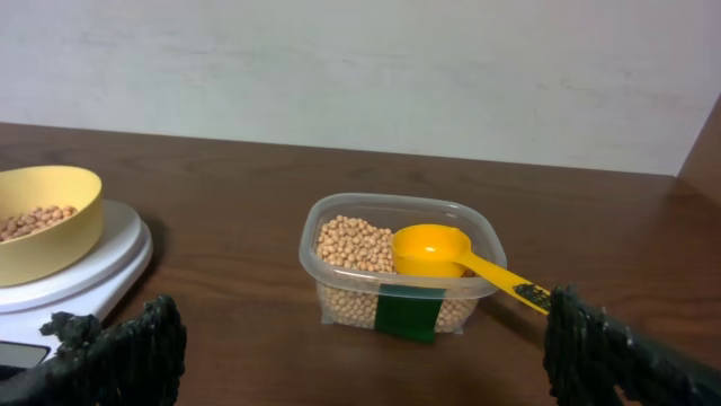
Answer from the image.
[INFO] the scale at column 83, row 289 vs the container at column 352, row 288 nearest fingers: container
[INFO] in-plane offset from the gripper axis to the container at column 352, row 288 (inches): left: 0.2, then down: 3.6
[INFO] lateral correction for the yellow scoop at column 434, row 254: right
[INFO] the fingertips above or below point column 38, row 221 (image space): below
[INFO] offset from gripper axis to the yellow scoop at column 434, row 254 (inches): right: 2.4, then down: 3.6
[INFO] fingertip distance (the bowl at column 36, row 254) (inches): 10.7
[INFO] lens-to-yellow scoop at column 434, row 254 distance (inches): 11.6
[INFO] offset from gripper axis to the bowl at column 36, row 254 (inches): left: 8.8, then down: 2.7
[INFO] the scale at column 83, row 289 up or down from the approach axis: down
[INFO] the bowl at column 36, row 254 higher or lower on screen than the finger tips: higher
